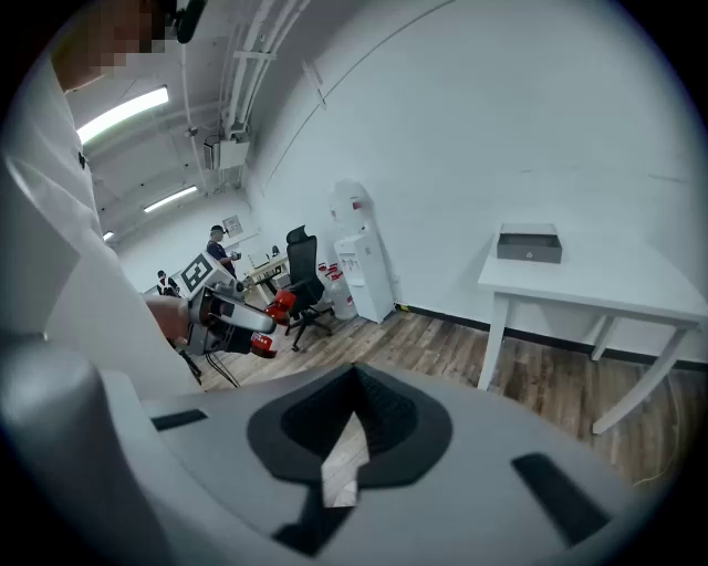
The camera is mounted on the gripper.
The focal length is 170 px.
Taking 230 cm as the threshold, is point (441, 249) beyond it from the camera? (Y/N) N
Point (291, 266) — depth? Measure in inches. 64.0 in
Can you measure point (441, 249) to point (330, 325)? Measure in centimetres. 125.7 cm
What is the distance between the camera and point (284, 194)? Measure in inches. 84.6 in
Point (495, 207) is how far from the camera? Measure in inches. 26.7 in
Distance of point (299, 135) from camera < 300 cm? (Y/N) Y
